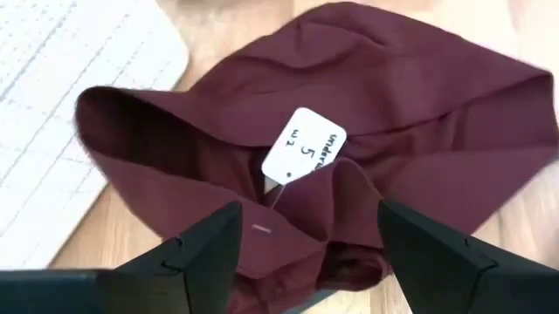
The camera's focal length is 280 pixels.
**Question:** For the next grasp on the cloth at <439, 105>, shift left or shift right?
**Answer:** right

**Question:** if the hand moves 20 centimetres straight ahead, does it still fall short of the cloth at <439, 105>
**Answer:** no

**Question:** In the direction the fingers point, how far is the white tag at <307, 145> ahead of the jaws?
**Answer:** 68 millimetres

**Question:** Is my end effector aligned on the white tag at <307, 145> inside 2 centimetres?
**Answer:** yes

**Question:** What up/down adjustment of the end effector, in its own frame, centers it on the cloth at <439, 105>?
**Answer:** up by 29 millimetres

